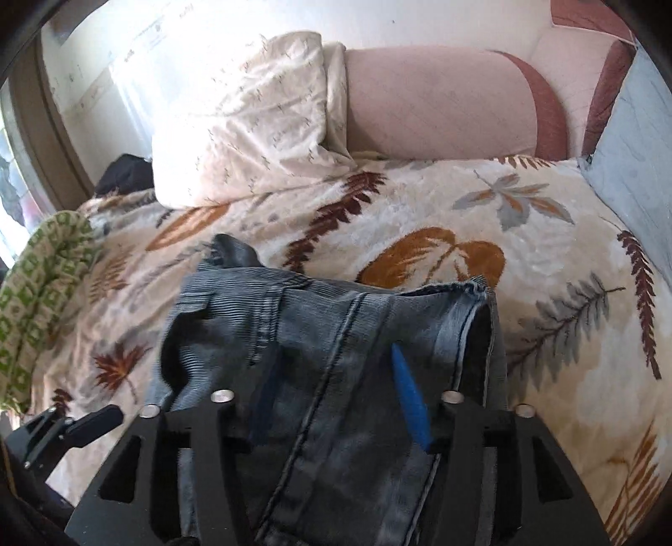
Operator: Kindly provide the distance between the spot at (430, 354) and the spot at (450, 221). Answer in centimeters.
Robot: 18 cm
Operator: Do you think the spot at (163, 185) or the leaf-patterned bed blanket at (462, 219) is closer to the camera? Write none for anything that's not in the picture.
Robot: The leaf-patterned bed blanket at (462, 219)
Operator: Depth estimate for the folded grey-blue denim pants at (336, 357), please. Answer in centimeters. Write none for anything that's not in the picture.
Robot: 12 cm
